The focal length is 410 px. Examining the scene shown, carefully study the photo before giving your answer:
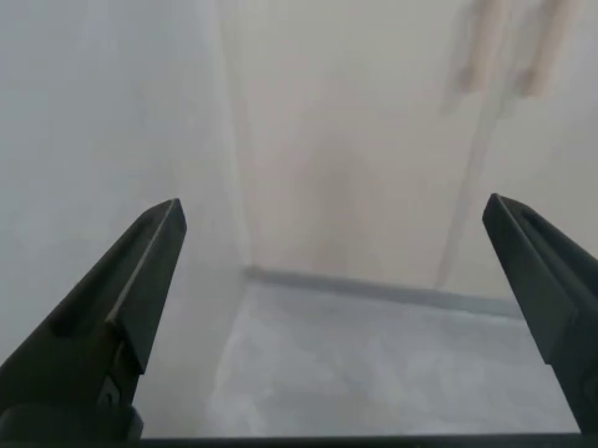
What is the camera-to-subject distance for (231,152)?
740mm

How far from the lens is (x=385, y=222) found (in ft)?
2.537

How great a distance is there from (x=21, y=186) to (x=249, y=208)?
0.497 m

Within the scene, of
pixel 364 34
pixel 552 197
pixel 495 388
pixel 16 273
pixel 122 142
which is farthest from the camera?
pixel 495 388

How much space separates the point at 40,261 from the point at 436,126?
1.812 feet

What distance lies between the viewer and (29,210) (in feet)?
1.138

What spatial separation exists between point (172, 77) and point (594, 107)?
0.587 m

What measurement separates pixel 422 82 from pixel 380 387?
59.4 cm

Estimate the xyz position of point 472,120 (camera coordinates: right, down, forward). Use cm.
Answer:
(26.5, -15.9, 61.5)

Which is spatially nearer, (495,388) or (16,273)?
(16,273)

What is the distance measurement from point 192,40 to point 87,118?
0.721ft

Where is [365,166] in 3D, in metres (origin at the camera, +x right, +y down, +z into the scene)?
(0.115, -0.101, 0.703)

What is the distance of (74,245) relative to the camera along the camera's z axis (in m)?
0.401

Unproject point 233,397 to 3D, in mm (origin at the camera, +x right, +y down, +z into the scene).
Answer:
(-131, 349, 815)

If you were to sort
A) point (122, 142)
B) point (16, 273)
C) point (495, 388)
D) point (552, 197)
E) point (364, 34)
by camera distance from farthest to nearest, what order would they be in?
1. point (495, 388)
2. point (552, 197)
3. point (364, 34)
4. point (122, 142)
5. point (16, 273)

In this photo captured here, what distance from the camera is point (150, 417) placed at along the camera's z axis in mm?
584

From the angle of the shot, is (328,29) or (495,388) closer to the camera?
(328,29)

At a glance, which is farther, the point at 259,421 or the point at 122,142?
the point at 259,421

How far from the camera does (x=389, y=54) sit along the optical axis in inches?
22.68

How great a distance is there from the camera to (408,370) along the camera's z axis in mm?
859

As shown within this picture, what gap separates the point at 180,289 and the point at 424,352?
557 millimetres

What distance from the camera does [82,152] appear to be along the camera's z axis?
15.73 inches

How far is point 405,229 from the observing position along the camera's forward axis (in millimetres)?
776
